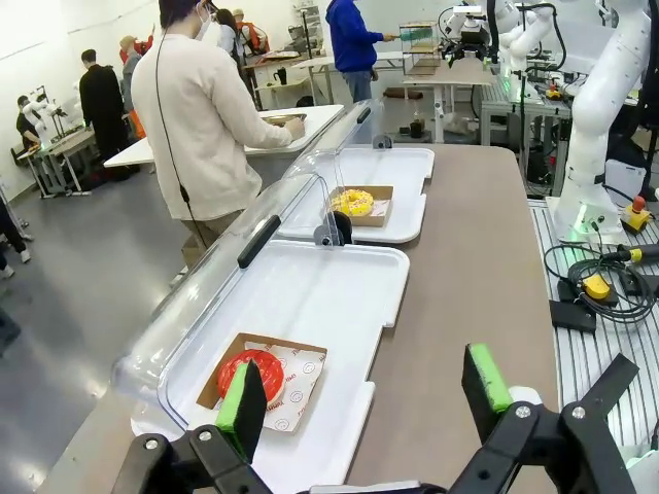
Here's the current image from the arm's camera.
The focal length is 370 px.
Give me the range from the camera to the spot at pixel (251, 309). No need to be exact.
It's 0.62 metres away.
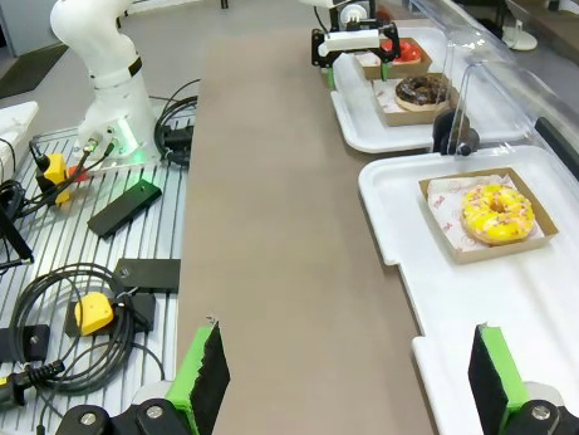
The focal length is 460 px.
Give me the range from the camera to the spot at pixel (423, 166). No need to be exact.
It's 0.61 metres away.
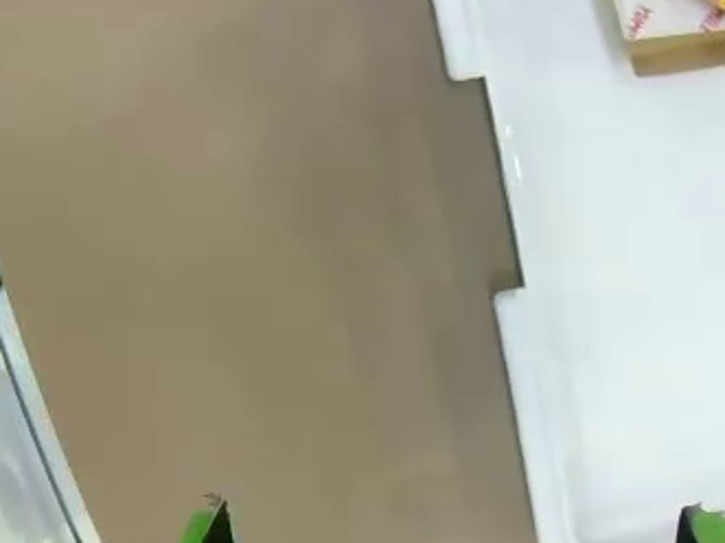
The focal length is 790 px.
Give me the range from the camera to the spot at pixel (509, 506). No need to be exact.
It's 0.41 metres away.
